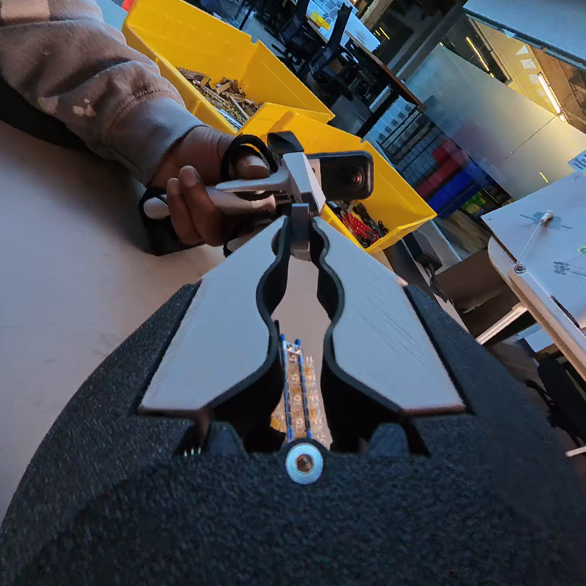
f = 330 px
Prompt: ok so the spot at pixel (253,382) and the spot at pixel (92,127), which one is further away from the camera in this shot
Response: The spot at pixel (92,127).

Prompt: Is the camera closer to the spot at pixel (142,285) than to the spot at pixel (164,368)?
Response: No.

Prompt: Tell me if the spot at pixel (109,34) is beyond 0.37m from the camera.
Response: No.

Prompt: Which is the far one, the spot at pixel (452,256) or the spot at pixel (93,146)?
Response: The spot at pixel (452,256).

